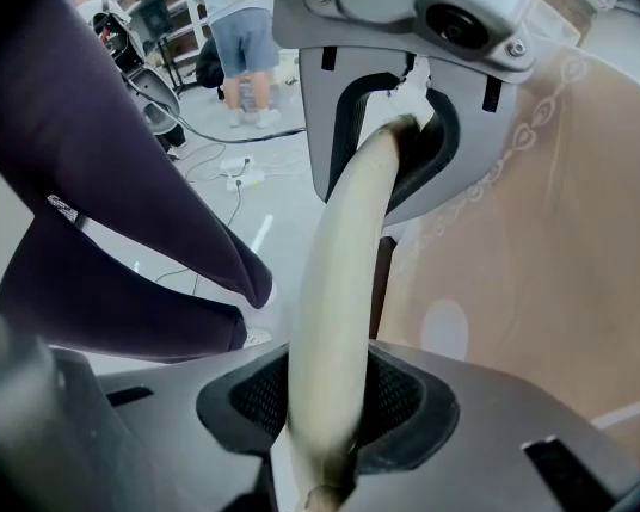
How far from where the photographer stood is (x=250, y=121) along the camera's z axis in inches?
48.66

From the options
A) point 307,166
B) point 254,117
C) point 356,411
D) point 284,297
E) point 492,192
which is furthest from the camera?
point 254,117

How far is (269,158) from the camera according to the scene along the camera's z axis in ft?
3.408

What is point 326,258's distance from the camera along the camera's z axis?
0.258 ft

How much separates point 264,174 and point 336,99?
3.458 feet

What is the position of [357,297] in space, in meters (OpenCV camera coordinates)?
(0.016, 0.018, 0.075)

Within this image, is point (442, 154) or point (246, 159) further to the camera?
point (246, 159)

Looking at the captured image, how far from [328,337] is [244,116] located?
1.850 m

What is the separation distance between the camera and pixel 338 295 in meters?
0.074

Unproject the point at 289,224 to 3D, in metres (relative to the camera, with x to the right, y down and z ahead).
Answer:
(-0.152, -0.154, 0.881)

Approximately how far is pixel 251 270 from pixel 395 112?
6.169 ft

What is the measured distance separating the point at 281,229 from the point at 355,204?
821mm

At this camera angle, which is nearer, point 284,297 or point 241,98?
point 284,297

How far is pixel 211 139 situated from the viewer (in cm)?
117.9

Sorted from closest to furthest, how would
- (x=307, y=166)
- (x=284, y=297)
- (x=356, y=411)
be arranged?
(x=356, y=411) < (x=284, y=297) < (x=307, y=166)

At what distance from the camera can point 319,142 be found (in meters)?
0.096

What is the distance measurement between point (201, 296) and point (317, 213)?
0.702m

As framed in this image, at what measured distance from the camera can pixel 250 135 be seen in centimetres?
116.2

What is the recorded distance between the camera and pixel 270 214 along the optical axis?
0.900 meters

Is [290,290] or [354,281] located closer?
[354,281]

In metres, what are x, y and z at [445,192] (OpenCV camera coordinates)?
(0.069, -0.035, 0.083)

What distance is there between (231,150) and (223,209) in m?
0.511

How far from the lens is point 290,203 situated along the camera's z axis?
92.1 cm
